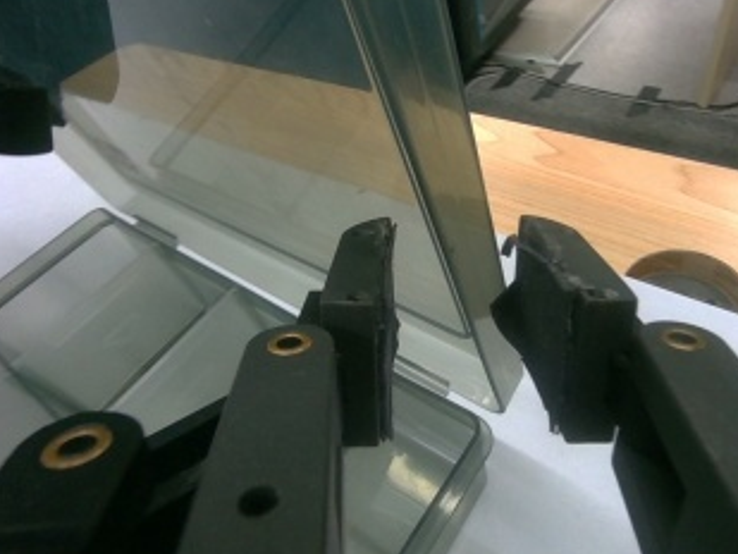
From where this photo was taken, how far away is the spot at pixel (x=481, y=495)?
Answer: ~15.8 cm
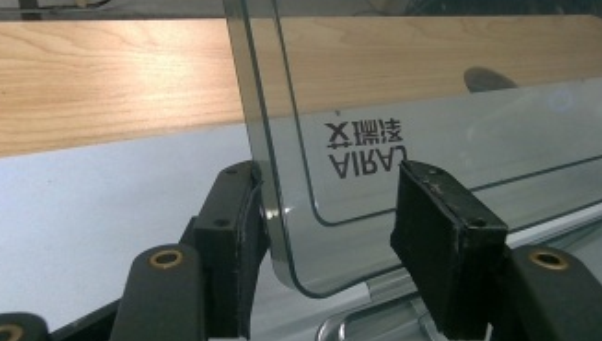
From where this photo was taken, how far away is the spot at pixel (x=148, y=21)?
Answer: ~22.0 cm
